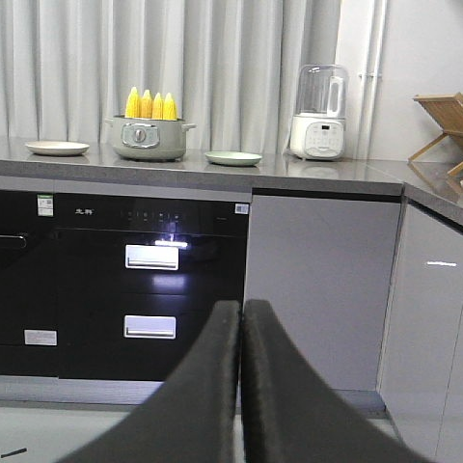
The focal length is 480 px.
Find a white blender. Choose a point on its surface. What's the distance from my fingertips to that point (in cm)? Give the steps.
Where the fingertips would meet: pixel (244, 337), depth ≈ 12.0 cm
White blender: pixel (317, 124), depth ≈ 182.3 cm
Forward = object depth - fingertip depth = 182.3 - 12.0 = 170.3 cm
Right of the fingertips ≈ 27.6 cm
Down from the fingertips ≈ -37.6 cm
Straight-line distance = √(forward² + right² + down²) = √(170.3² + 27.6² + (-37.6)²) = 176.6 cm
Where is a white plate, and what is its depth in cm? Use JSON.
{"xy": [47, 149], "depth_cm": 151.3}
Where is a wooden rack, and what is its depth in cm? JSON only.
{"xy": [459, 120], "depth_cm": 171.6}
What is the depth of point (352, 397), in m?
1.66
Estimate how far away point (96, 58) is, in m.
1.97
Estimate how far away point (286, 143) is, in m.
2.04
